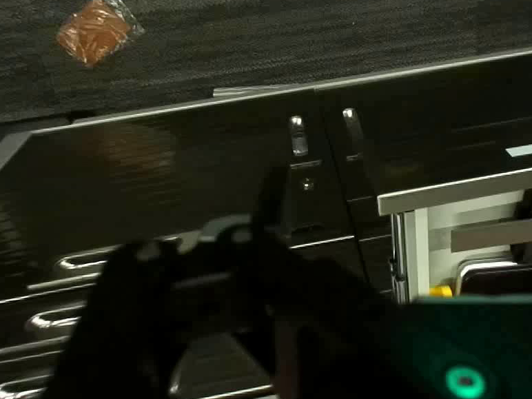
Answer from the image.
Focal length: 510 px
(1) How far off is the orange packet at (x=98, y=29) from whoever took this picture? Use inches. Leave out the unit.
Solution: 47.2
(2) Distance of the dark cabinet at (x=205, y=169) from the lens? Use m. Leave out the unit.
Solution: 0.858
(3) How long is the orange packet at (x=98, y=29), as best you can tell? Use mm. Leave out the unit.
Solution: 186
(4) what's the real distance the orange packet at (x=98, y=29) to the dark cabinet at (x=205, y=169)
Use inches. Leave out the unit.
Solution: 23.0
